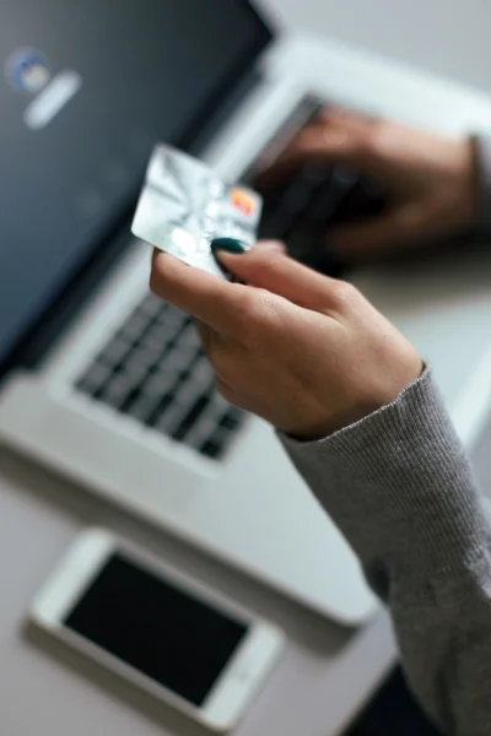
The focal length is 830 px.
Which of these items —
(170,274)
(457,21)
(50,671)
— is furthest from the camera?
(457,21)

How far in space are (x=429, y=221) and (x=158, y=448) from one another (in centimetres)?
25

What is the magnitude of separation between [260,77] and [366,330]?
0.44 metres

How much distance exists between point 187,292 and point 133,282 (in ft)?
0.94

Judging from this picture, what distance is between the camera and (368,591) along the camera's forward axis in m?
0.48

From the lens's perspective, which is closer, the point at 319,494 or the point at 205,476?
the point at 319,494

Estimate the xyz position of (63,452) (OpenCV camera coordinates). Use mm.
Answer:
(-123, 57, 558)

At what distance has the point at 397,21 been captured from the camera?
79 cm

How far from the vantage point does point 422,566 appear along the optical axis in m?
0.40

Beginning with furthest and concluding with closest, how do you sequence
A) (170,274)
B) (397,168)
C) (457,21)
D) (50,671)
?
(457,21) → (397,168) → (50,671) → (170,274)

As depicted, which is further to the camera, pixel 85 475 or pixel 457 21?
pixel 457 21

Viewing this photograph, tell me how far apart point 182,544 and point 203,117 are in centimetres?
37

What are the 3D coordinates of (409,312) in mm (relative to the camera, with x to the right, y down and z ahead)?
(117, -40, 592)

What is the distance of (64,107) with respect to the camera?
23.8 inches

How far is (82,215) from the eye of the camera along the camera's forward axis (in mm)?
624

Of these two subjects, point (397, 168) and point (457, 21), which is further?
point (457, 21)

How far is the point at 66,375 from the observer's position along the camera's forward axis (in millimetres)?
593

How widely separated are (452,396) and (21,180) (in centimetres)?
33

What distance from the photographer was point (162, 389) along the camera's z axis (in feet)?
1.87

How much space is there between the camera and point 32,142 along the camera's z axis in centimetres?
58

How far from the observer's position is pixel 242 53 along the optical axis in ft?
2.34

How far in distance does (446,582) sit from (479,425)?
16 centimetres

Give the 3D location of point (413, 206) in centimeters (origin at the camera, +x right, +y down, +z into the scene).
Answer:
(12, -12, 61)
